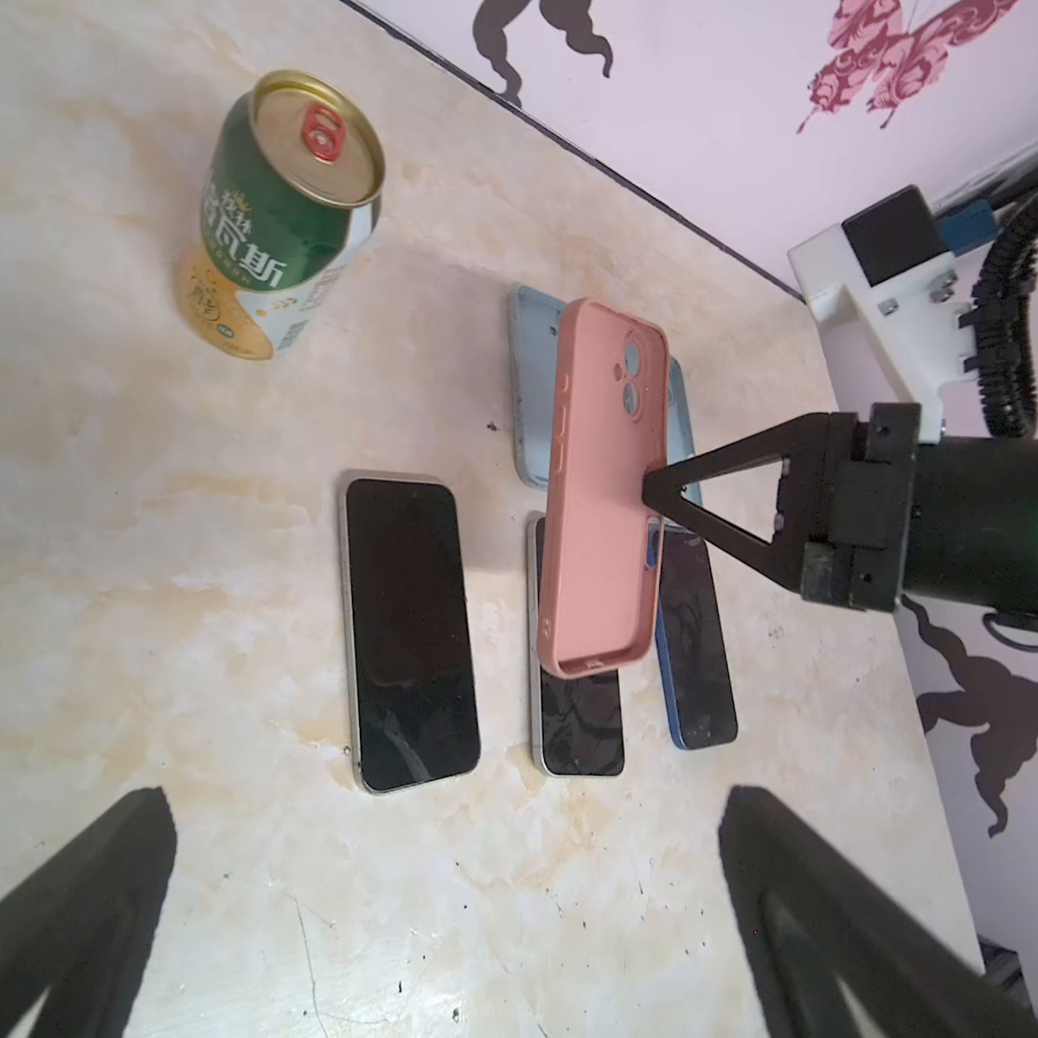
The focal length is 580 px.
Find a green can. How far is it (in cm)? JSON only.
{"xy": [292, 192], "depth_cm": 20.9}
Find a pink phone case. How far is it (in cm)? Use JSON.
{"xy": [599, 589], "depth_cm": 26.4}
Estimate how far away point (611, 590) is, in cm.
26.9
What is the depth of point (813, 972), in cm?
8.0
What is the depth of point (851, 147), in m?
0.638
